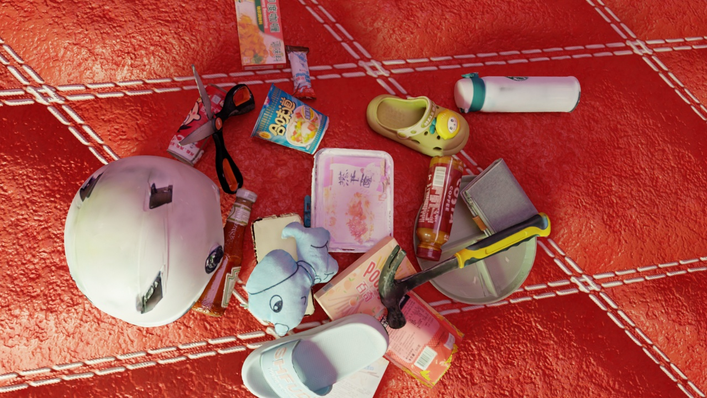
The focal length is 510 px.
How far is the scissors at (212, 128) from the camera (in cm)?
79.4
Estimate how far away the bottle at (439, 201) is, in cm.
85.5
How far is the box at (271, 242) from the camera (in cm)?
81.8
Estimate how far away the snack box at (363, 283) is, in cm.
80.9
